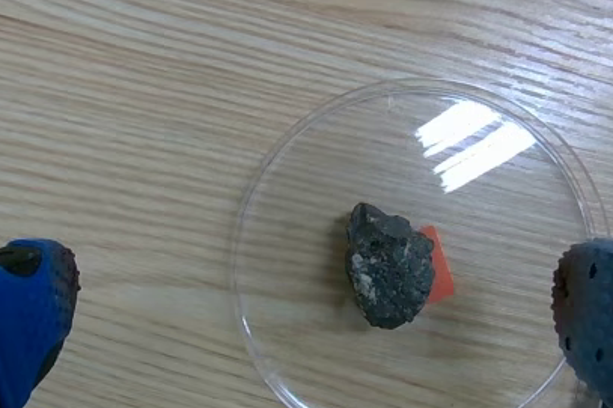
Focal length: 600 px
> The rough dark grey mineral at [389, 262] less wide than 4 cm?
Yes
